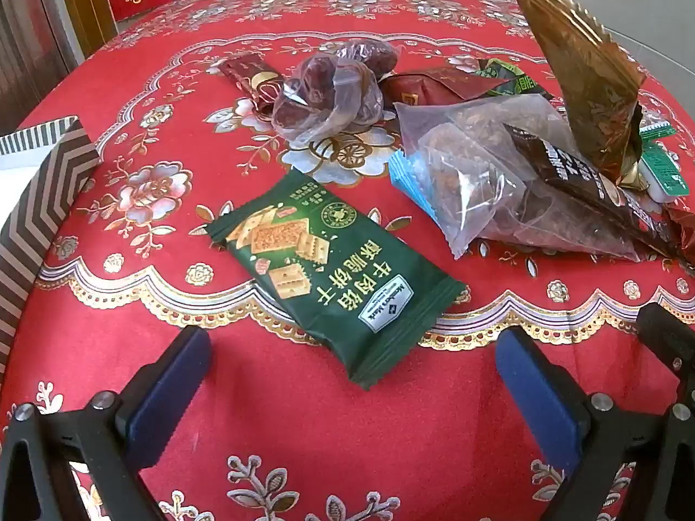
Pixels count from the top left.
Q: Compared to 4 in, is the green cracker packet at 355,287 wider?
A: no
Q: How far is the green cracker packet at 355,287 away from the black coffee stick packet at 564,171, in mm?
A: Around 83 mm.
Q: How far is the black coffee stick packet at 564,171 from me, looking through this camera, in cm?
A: Estimated at 9.6 cm.
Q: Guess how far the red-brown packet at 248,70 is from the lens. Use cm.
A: Depth: 20.7 cm.
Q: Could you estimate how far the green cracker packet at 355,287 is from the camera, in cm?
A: The depth is 11.4 cm.
